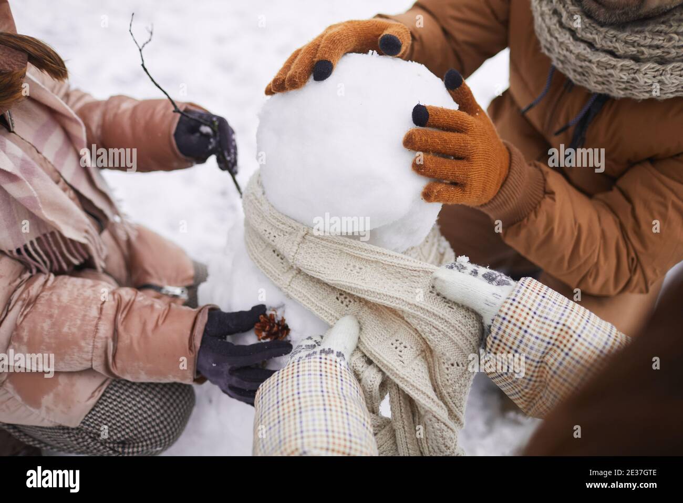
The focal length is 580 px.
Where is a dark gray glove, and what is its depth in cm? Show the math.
Pixel: (234, 356)
Opposite edges: (227, 313), (246, 402)
Span in pixels = sqrt((246 - 227)^2 + (402 - 313)^2) = 91 px
Actual span: about 11.9 cm
Distance = focal length * actual span / span in pixels = 580 * 11.9 / 91 = 75.8 cm
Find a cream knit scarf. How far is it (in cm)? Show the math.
Pixel: (386, 318)
Opposite edges: (253, 177), (462, 452)
Span in pixels = sqrt((462 - 253)^2 + (452 - 177)^2) = 345 px
Actual span: about 40.7 cm
Distance = focal length * actual span / span in pixels = 580 * 40.7 / 345 = 68.4 cm
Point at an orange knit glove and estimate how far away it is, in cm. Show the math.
Pixel: (339, 47)
Opposite edges: (266, 88), (403, 26)
Span in pixels = sqrt((403 - 266)^2 + (88 - 26)^2) = 150 px
Actual span: about 17.5 cm
Distance = focal length * actual span / span in pixels = 580 * 17.5 / 150 = 67.7 cm
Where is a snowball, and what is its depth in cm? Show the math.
Pixel: (352, 149)
Opposite edges: (355, 238), (361, 54)
Span in pixels = sqrt((361 - 355)^2 + (238 - 54)^2) = 184 px
Actual span: about 20.0 cm
Distance = focal length * actual span / span in pixels = 580 * 20.0 / 184 = 63.0 cm
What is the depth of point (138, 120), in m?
0.940
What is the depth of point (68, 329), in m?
0.739
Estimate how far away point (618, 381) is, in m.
0.420
